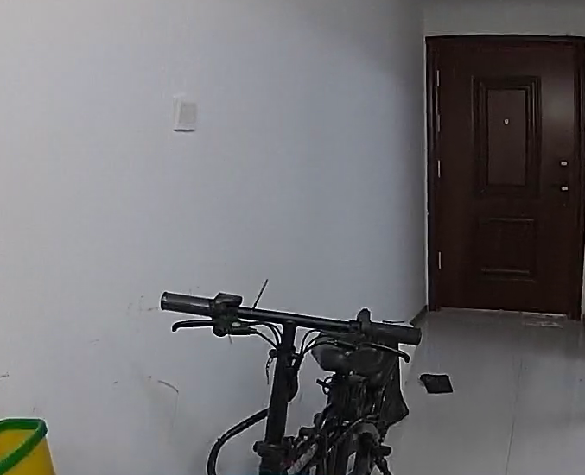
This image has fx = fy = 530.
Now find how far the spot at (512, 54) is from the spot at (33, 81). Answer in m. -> About 3.58m.
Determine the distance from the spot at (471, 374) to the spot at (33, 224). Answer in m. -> About 2.43m.
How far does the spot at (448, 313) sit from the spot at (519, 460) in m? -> About 2.21m.
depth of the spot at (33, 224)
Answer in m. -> About 0.94m.
